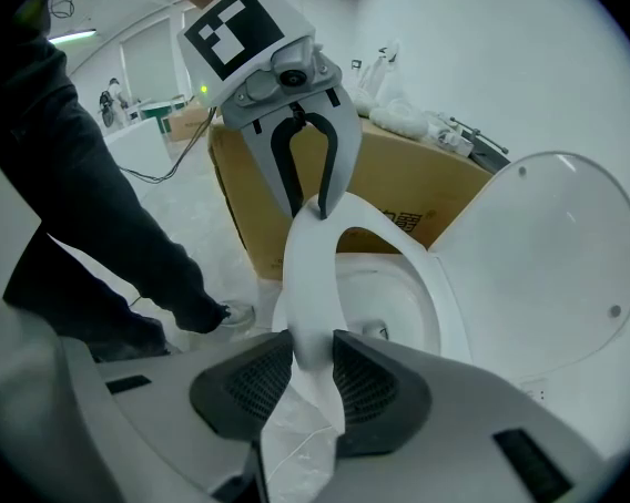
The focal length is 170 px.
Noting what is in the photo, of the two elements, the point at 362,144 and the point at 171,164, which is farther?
the point at 171,164

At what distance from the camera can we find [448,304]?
0.33 meters

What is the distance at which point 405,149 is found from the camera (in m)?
0.29

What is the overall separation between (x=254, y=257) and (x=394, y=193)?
50.5 centimetres

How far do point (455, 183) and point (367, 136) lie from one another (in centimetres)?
28.4

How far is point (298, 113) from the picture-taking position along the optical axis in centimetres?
12.0

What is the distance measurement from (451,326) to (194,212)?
1.39 m

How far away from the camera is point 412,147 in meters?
0.29

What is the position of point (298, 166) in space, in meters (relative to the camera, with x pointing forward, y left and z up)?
(0.319, 0.033, 0.175)

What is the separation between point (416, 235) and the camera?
51.7cm

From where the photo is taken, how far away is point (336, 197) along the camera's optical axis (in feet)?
0.49

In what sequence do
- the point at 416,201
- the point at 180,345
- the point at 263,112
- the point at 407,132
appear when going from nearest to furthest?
the point at 263,112 < the point at 407,132 < the point at 416,201 < the point at 180,345

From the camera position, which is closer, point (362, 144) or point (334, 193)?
point (334, 193)

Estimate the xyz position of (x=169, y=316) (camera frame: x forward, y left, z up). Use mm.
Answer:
(603, 667, -308)

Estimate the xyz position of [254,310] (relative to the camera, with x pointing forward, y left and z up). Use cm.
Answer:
(65.3, 24.8, -24.7)

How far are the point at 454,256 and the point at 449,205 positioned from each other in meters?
0.17

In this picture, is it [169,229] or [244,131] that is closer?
[244,131]

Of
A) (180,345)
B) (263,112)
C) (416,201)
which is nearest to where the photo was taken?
(263,112)

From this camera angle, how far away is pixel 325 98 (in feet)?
0.34

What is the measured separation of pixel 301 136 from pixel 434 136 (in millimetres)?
410

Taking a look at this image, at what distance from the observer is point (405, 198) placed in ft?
1.30

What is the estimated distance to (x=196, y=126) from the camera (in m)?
1.75

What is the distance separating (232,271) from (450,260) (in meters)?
0.84
